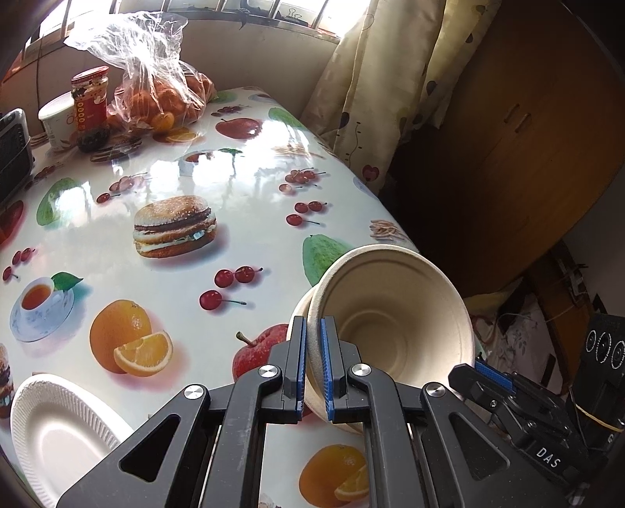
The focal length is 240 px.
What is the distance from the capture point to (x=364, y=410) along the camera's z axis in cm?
6.8

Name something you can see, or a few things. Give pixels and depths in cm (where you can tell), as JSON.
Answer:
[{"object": "fruit-print table", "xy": [164, 281], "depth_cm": 18.9}, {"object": "white tub", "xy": [57, 121]}, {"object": "red-lidded jar", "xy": [90, 102]}, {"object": "curtain", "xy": [371, 78], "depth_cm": 40.6}, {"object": "beige paper bowl", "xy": [391, 313], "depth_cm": 18.4}]

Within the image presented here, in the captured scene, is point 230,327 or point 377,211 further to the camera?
point 377,211

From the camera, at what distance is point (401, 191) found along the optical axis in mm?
949

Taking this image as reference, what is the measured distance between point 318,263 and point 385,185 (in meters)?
0.584

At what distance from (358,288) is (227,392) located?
117 millimetres

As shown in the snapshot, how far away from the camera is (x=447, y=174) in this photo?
0.779m

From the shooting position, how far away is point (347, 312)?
0.556 feet

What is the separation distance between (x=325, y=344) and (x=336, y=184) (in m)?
0.292

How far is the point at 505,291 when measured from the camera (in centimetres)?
73.3

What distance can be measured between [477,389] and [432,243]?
0.905 meters

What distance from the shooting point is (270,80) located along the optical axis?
532mm

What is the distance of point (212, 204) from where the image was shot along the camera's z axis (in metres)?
0.256

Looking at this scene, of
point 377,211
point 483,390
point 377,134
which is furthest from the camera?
point 377,134

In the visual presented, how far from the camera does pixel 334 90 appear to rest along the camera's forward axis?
1.865ft

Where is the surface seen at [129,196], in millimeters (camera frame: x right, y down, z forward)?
(-216, -78, 219)

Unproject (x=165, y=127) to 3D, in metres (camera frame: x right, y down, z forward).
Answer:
(-0.234, -0.217, 0.291)

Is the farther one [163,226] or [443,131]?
[443,131]
